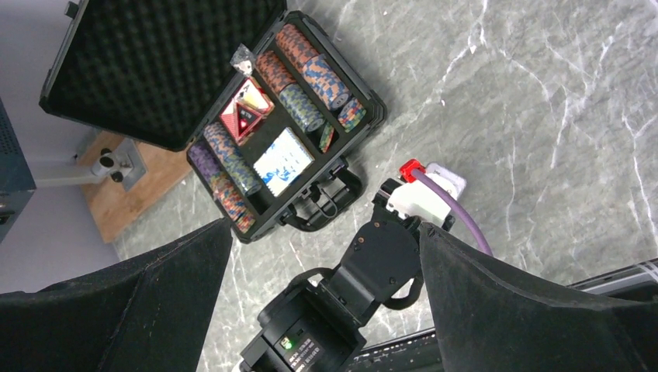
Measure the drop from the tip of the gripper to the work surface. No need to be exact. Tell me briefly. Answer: The drop is 14 in.
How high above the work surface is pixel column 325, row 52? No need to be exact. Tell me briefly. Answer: Its height is 2 in.
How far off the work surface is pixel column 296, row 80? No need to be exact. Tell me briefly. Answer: Its height is 2 in.
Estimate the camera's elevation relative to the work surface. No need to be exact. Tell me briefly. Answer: It's 19 in up.
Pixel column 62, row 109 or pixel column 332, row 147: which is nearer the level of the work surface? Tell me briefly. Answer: Pixel column 332, row 147 is lower.
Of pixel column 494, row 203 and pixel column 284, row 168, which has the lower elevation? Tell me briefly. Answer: It's pixel column 494, row 203.
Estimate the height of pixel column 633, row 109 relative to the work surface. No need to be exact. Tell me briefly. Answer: Its height is 0 in.
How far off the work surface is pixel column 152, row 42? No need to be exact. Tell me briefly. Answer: Its height is 6 in.
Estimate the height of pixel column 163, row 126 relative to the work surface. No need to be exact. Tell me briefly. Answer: Its height is 3 in.
